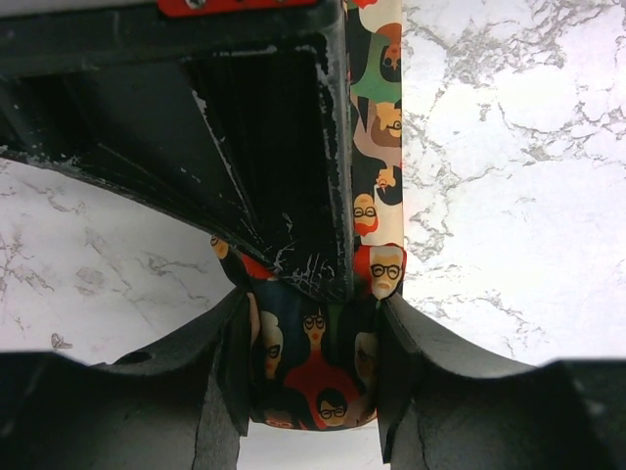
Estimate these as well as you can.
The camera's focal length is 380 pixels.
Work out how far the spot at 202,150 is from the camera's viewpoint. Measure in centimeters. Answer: It's 8 centimeters away.
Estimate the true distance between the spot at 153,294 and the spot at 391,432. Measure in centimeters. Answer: Straight line: 11 centimeters.
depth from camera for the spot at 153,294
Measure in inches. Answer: It's about 6 inches away.
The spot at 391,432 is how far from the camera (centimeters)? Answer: Somewhere near 10 centimeters.
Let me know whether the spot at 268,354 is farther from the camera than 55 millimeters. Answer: Yes.
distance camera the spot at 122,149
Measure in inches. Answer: Roughly 3 inches.
